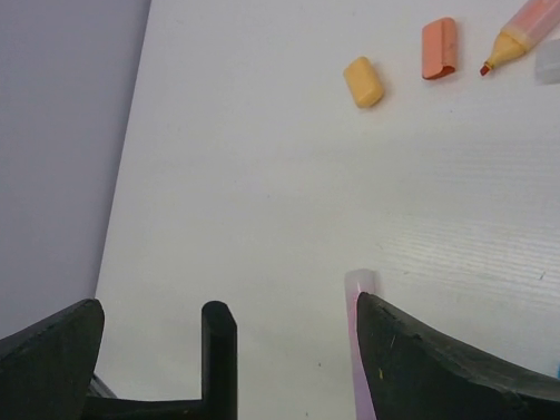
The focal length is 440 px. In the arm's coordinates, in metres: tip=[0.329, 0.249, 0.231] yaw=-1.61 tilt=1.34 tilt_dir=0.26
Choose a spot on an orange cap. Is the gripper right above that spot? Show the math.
Orange cap: at (438, 33)
Spot straight below the gripper: (490, 343)
Error right in the picture ≈ 0.016 m (measured parallel to the ground, though from here the point appears left of the landing spot)
Error up in the picture ≈ 0.213 m
Picture right, in the arm's axes = (cos(yaw), sin(yaw)) = (cos(-1.61), sin(-1.61)) = (-0.039, -0.999)
Picture up, in the arm's axes = (-sin(yaw), cos(yaw)) = (0.999, -0.039)
Move = error right × picture right + error up × picture up = 0.016 × (-0.039, -0.999) + 0.213 × (0.999, -0.039) = (0.212, -0.024) m
Goal = tip + move = (0.329, 0.249) + (0.212, -0.024) = (0.541, 0.225) m
Length of the move = √(0.212² + (-0.024)²) = 0.213 m
Lined up (within 0.02 m)? 0.213 ≥ 0.02, so no
